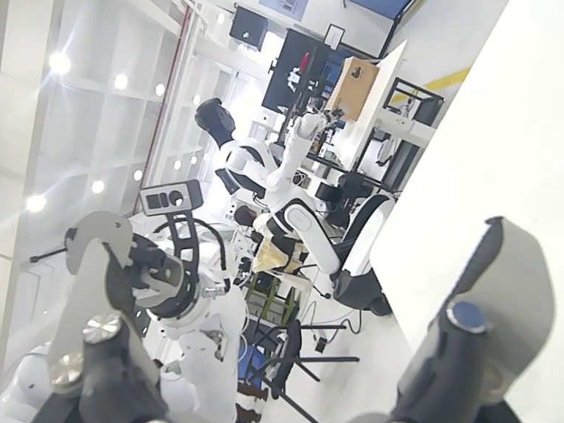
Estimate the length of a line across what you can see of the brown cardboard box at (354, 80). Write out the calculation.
True size ≈ 31.8 cm
Opposite edges: (343, 110), (363, 60)
Apparent size = √((363 - 343)² + (110 - 60)²) = 54 px
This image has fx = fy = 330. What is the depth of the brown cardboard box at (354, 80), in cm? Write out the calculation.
Distance = focal length · true size / apparent size = 330 · 31.8 / 54 = 194.3 cm
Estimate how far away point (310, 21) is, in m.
4.729
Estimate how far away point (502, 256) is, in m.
0.085
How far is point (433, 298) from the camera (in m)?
0.418
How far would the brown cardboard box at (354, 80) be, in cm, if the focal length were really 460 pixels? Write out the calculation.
Distance = focal length · true size / apparent size = 460 · 31.8 / 54 = 270.9 cm
